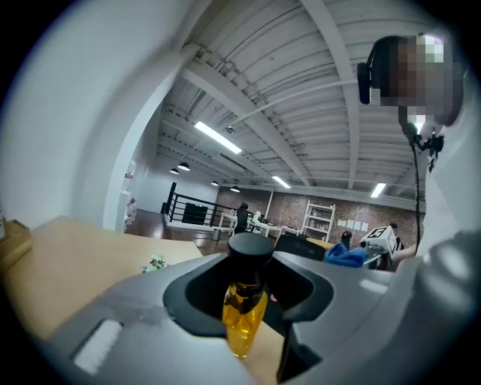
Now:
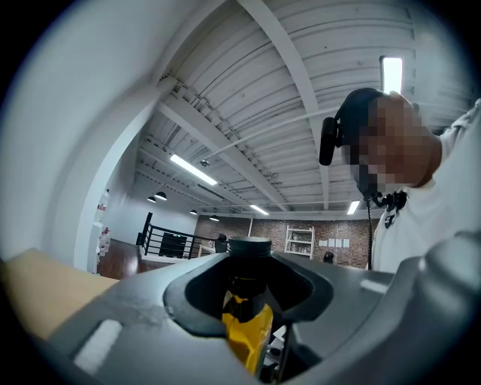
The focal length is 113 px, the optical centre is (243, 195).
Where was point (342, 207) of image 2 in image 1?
[366, 189]
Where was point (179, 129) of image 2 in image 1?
[204, 95]
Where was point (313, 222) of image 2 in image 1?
[334, 201]
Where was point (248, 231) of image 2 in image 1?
[267, 204]
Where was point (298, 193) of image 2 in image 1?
[323, 168]
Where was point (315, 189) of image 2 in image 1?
[342, 164]
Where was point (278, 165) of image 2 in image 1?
[306, 134]
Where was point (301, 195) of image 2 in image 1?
[326, 171]
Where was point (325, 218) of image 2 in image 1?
[348, 198]
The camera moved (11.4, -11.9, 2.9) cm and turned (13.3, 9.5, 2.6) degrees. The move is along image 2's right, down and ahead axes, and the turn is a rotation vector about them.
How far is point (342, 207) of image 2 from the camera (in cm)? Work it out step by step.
Match in image 1: (366, 189)
Lens distortion: too large to triangulate
Estimated depth ≈ 369.6 cm
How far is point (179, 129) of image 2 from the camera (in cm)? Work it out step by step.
Match in image 1: (204, 95)
Lens distortion: too large to triangulate
Estimated depth ≈ 198.4 cm
